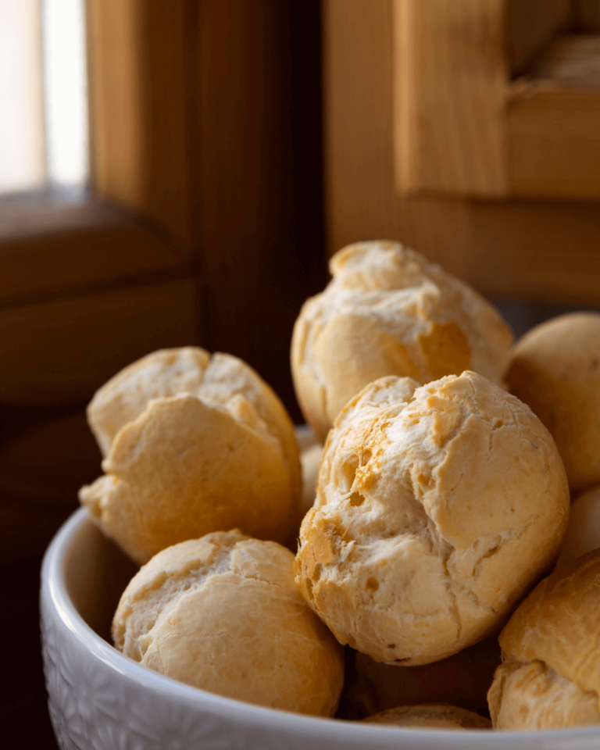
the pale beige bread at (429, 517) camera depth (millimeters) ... 250
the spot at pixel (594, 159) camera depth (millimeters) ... 353
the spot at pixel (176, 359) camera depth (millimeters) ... 320
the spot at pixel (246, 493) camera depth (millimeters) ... 293
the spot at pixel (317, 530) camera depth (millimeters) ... 255
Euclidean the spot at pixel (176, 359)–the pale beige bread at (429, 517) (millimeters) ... 93
